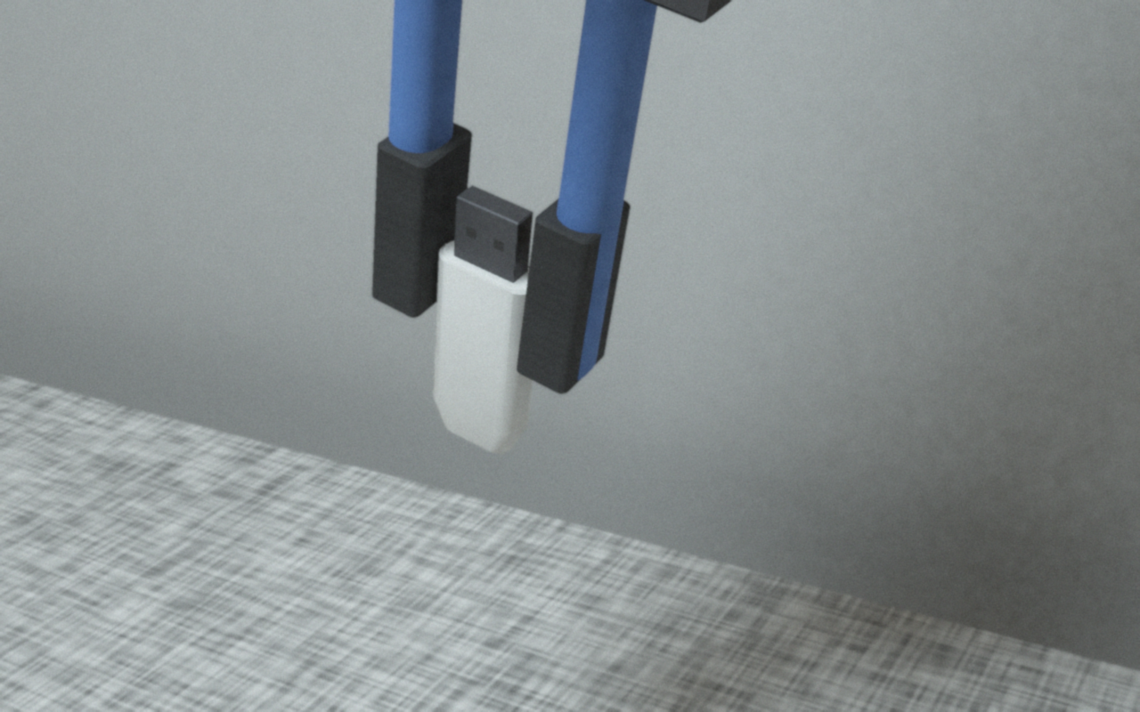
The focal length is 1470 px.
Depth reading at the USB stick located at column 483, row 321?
0.243 m.
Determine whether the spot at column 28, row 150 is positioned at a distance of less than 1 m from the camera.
Yep.
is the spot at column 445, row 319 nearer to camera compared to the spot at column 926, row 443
Yep.
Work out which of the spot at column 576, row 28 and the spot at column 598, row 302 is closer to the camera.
The spot at column 598, row 302.
